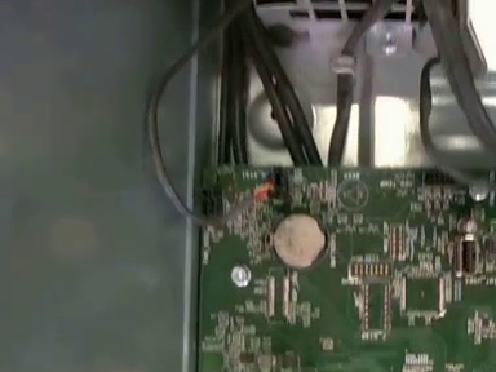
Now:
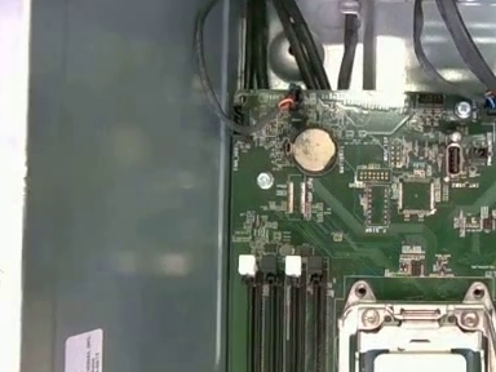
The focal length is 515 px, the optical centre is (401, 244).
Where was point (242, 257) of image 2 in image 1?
out of view
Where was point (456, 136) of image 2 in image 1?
[471, 225]
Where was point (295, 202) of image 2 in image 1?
[276, 301]
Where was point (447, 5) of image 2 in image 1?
[462, 84]
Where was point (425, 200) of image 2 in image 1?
[433, 300]
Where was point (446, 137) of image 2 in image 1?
[458, 223]
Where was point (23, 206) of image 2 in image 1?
out of view
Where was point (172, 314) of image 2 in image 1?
out of view
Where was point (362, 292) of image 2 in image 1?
out of view
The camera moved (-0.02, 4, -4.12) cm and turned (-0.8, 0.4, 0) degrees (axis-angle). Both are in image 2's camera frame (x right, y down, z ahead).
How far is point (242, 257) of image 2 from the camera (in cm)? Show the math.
Same point in image 1: out of view, so can't triangulate
Estimated depth: about 22.5 cm
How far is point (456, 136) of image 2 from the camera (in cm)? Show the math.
Same point in image 1: (471, 225)
Lens distortion: small
With the camera's turn undone = (471, 225) rotated by (0.8, -0.4, 0) degrees = (467, 218)
Disparity in y = 218 - 136 = 82 px
Pixels from centre = 218 - 244 = -26 px
Depth = (focal length * move down - pixels from centre * move ahead) / disparity = (515 * 4 - (-26) * (-4.12)) / 82 = (2060 - 107.12) / 82 = 1952.88 / 82 = 23.8 cm
